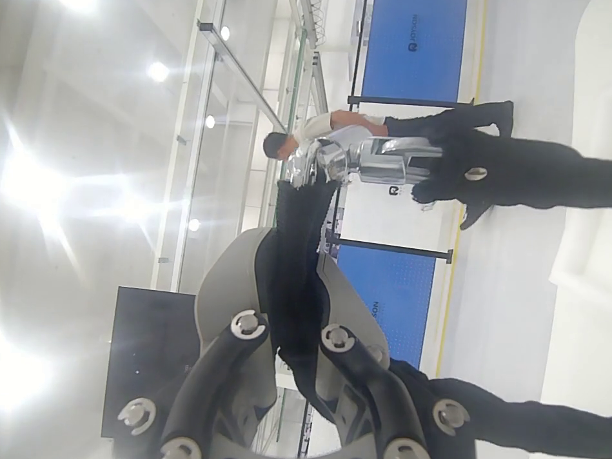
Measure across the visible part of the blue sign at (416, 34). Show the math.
True size ≈ 92.1 cm
Opposite edges: (370, 29), (463, 40)
Size in the image = sqrt((463 - 370)^2 + (40 - 29)^2) = 94 px
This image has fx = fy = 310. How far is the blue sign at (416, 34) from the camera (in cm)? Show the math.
Depth = focal length * true size / size in the image = 310 * 92.1 / 94 = 303.7 cm
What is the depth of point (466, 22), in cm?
290.4
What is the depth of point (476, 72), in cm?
302.2
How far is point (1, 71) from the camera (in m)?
2.740
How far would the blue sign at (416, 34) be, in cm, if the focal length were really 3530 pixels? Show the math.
Depth = focal length * true size / size in the image = 3530 * 92.1 / 94 = 3458.6 cm
